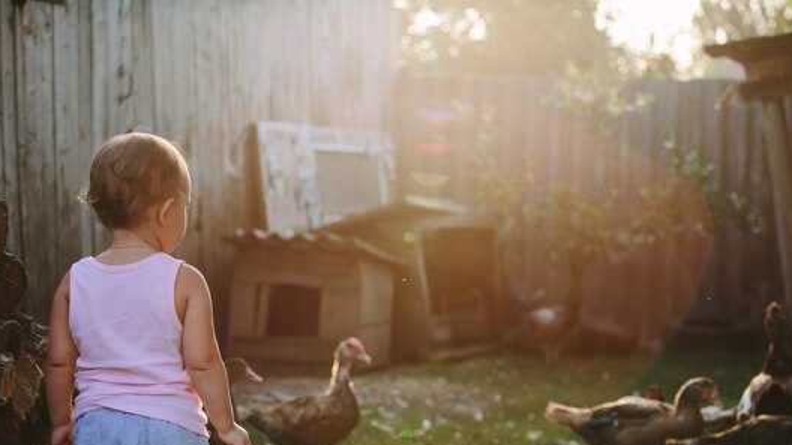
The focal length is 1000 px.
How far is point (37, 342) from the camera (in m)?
3.90
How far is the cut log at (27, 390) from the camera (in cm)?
355.7
